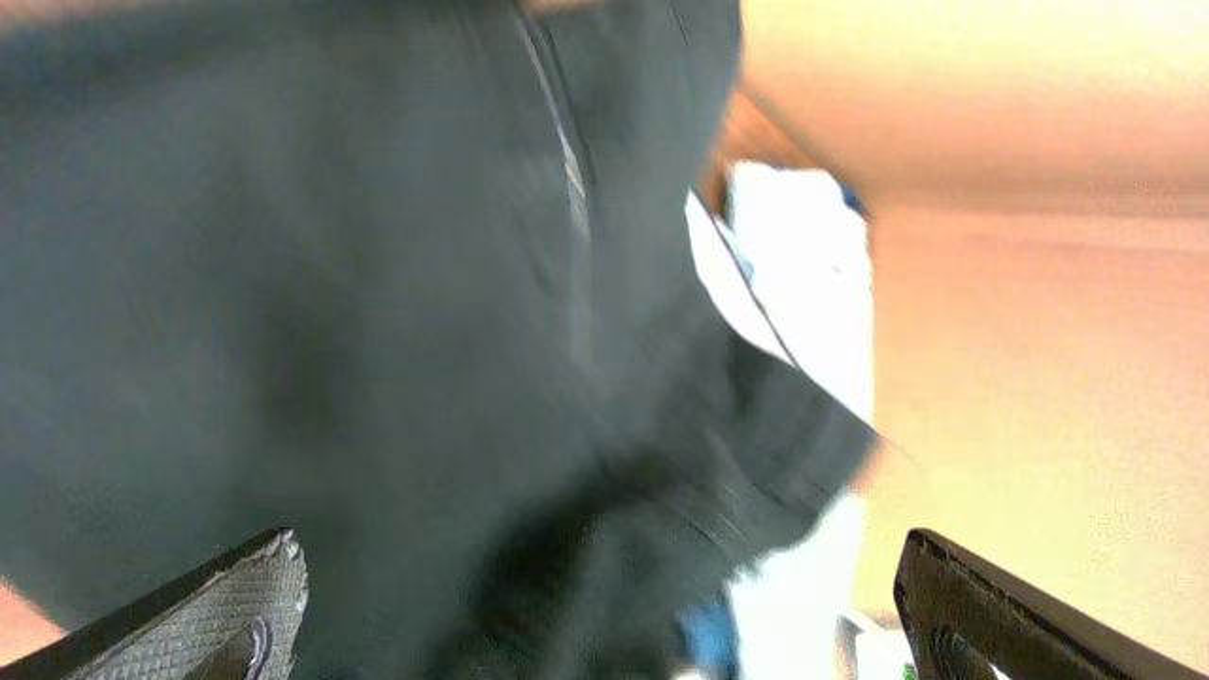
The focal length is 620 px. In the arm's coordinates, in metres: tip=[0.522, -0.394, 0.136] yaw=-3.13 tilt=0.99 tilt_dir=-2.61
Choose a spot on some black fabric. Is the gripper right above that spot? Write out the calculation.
Black fabric: at (291, 301)
Where the gripper would land: (225, 444)
Gap right in the picture: about 0.019 m
Gap up in the picture: about 0.044 m
Picture right, in the arm's axes = (cos(yaw), sin(yaw)) = (cos(-3.13), sin(-3.13)) = (-1.000, -0.012)
Picture up, in the arm's axes = (-sin(yaw), cos(yaw)) = (0.012, -1.000)
Move = gap right * picture right + gap up * picture up = 0.019 * (-1.000, -0.012) + 0.044 * (0.012, -1.000) = (-0.018, -0.044) m
Target = tip + move = (0.522, -0.394) + (-0.018, -0.044) = (0.504, -0.438) m
Distance to move = sqrt((-0.018)^2 + (-0.044)^2) = 0.048 m
Lined up (within 0.02 m)? 0.048 >= 0.02, so no
